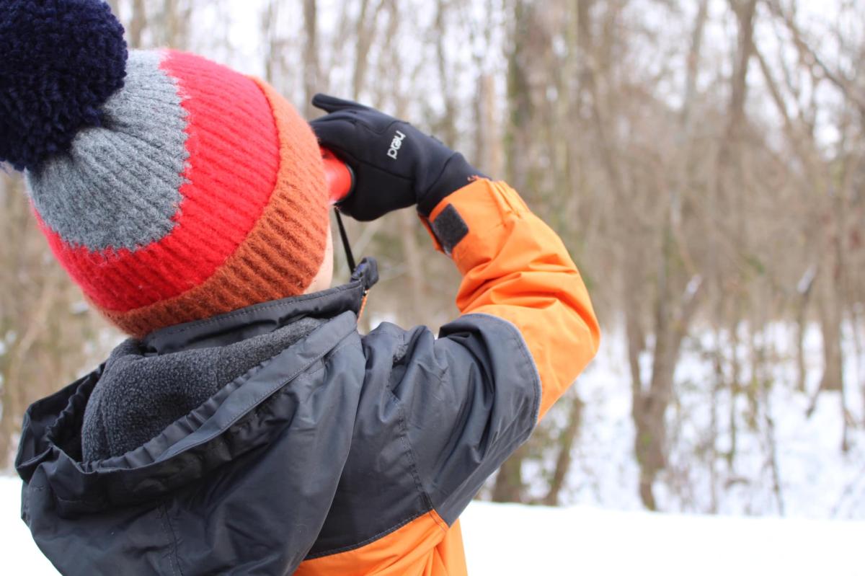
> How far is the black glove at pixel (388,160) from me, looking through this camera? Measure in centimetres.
Close to 74.3 cm.
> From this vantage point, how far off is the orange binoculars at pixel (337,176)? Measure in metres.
I'd say 0.741 m.
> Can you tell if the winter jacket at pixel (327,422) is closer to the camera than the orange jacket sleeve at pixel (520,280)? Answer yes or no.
yes
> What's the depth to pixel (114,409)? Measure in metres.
The camera is 0.592 m from pixel (114,409).
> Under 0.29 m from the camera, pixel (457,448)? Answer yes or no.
no
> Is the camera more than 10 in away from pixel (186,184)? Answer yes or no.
yes
